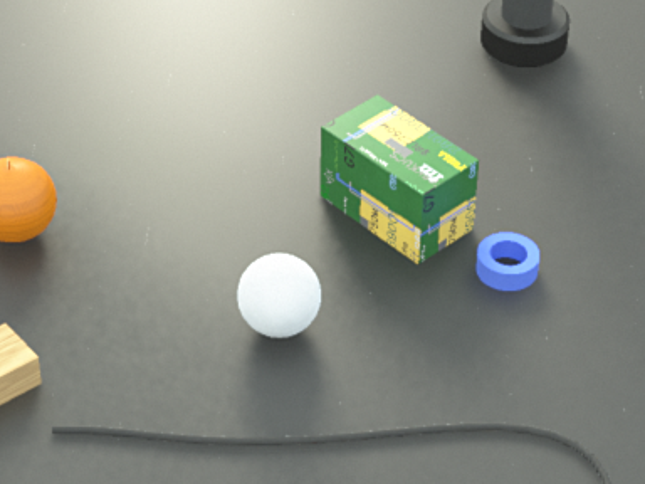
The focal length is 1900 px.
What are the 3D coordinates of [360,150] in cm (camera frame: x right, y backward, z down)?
(3.2, -159.9, -7.7)

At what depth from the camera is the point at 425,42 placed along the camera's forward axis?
184.8 centimetres

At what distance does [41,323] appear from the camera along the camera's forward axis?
1.551m

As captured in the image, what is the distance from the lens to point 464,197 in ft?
5.270

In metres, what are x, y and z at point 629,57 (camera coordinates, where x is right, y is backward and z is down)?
(0.297, -1.835, -0.178)

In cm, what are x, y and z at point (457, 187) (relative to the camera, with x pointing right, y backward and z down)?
(11.3, -159.0, -4.6)

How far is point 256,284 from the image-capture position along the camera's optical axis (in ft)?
4.932

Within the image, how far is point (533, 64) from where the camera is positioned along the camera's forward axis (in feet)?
5.950

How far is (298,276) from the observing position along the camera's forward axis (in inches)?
59.25

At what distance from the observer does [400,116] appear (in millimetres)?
1634

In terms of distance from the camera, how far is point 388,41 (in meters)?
1.849

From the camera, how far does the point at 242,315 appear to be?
1526mm
